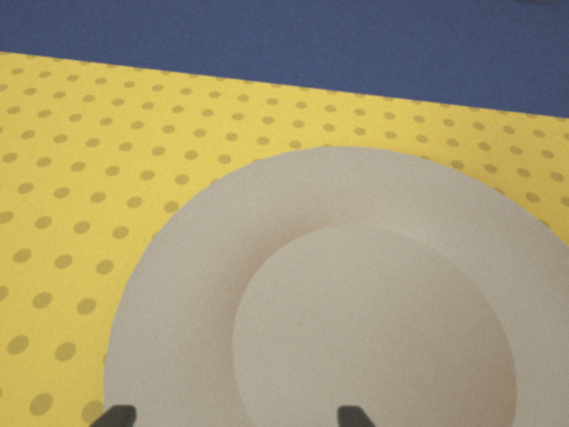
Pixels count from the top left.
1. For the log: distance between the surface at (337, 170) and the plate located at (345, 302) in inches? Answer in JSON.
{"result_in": 2.3}
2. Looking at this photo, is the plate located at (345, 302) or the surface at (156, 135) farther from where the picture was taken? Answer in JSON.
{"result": "surface at (156, 135)"}
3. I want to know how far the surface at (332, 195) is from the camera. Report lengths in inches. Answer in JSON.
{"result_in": 6.6}
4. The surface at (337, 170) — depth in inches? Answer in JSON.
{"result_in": 6.8}
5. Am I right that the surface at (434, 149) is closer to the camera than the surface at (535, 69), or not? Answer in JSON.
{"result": true}
